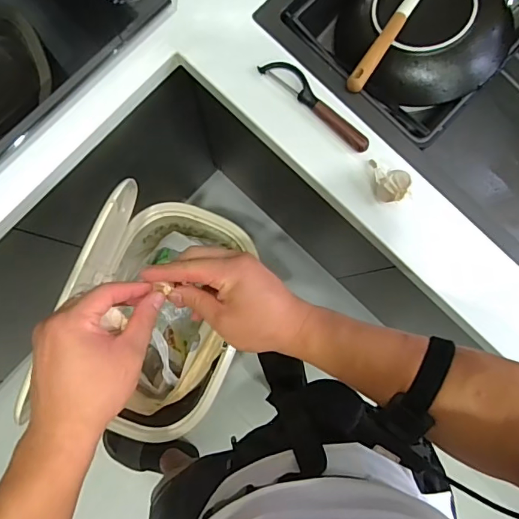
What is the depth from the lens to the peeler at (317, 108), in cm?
58.1
